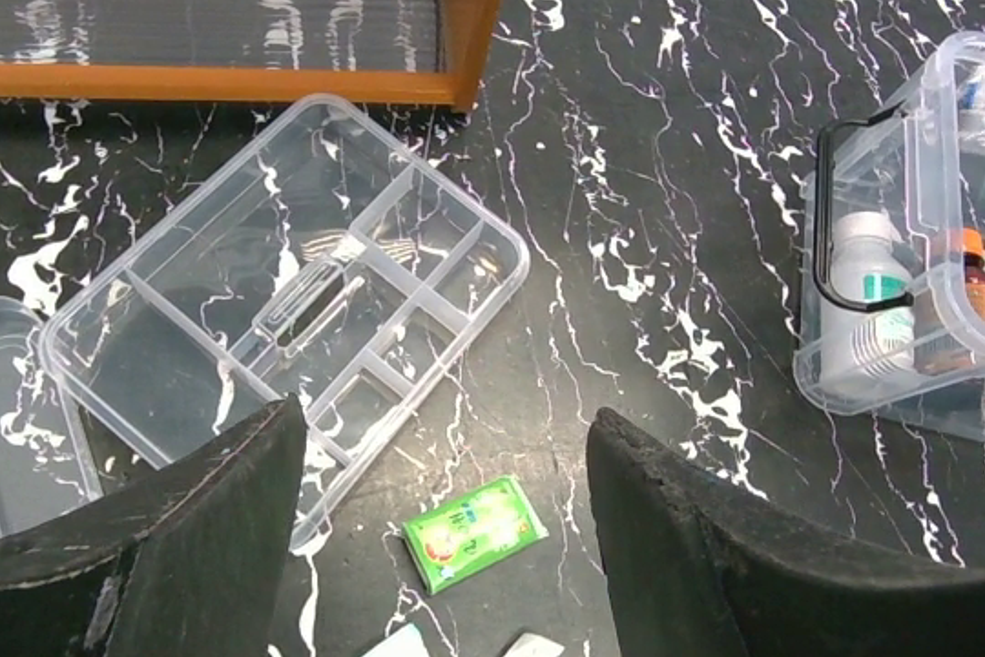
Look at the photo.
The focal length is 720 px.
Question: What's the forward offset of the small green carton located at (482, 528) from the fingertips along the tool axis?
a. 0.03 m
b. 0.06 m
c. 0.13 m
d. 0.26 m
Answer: b

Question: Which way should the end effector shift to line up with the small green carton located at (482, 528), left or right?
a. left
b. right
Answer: b

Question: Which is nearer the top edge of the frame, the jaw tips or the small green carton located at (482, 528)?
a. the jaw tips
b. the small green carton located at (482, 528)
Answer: a

